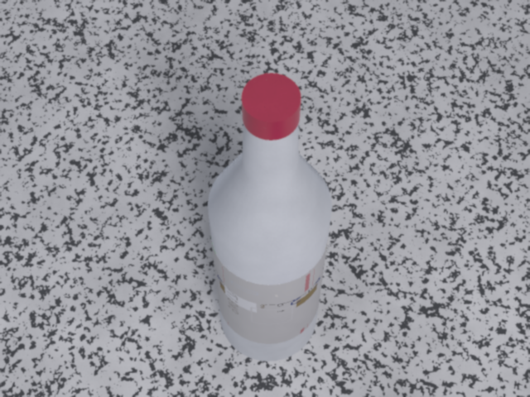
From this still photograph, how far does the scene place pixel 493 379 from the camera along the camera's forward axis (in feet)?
2.301

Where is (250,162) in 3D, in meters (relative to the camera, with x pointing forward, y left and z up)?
(0.497, 0.008, 0.019)

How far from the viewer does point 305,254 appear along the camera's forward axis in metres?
0.552

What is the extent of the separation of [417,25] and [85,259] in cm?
37.7

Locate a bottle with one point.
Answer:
[269, 228]

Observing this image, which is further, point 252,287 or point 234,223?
point 252,287

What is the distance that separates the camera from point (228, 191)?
1.750 feet

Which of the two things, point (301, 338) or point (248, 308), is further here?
point (301, 338)

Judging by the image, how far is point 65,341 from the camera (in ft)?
2.346

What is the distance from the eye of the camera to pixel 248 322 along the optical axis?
25.27 inches

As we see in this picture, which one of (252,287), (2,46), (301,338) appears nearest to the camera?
(252,287)

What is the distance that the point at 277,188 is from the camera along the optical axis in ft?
1.676

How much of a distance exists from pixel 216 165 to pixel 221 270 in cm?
20.9

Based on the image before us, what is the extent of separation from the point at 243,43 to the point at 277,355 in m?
0.308

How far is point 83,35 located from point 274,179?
1.378 feet

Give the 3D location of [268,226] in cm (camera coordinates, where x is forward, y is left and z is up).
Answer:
(52.7, -0.2, -1.6)

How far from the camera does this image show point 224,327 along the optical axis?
27.67 inches

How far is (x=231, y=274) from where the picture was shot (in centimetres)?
58.2
